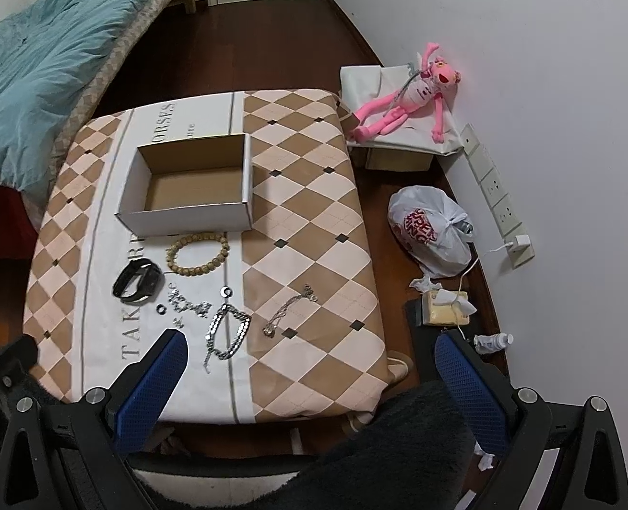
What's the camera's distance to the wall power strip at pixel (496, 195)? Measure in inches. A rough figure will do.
28 in or so.
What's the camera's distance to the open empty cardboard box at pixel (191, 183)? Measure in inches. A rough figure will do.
17 in or so.
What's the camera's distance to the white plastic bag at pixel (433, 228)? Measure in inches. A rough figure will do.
29 in or so.
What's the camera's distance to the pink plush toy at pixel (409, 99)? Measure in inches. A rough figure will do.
33 in or so.
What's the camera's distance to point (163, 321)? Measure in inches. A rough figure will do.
13 in or so.
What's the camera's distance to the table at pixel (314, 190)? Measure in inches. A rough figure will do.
17 in or so.
